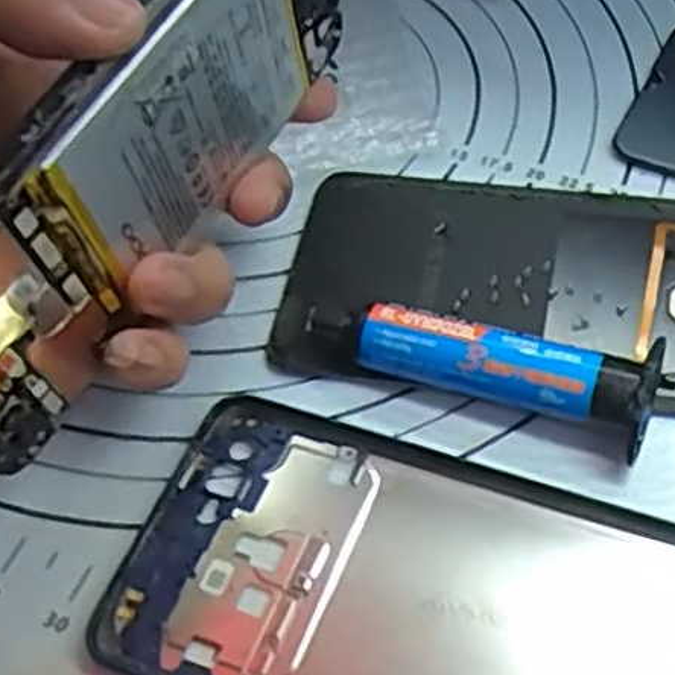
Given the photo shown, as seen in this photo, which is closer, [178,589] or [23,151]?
[23,151]

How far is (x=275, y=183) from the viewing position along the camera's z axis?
270 millimetres

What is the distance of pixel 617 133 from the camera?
0.996ft

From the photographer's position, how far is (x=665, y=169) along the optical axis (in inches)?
11.65

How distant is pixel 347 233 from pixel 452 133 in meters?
0.05

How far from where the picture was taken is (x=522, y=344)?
0.804 ft

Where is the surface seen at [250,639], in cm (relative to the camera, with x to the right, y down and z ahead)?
(-2.0, 7.1, 23.7)

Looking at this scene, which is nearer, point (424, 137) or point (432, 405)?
point (432, 405)

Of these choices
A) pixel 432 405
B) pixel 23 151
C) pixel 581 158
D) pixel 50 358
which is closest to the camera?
pixel 23 151

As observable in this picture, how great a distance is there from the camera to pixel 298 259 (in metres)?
0.30

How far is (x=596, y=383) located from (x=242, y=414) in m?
0.10

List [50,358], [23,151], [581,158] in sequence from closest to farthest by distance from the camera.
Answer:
[23,151] → [50,358] → [581,158]

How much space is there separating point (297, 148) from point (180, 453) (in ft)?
0.35

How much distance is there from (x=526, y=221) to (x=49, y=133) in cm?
14.3

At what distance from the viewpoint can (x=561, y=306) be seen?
274 mm

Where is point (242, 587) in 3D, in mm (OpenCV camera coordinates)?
(-22, 60, 244)

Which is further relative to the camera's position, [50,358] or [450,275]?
[450,275]

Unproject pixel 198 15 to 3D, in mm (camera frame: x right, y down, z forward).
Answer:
(-29, -69, 219)

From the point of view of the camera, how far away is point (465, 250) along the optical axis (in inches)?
11.35

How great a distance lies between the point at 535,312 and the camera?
27.5 centimetres

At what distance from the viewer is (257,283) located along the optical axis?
29.6 cm

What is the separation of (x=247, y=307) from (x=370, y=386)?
4.7cm

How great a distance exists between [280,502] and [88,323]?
64mm
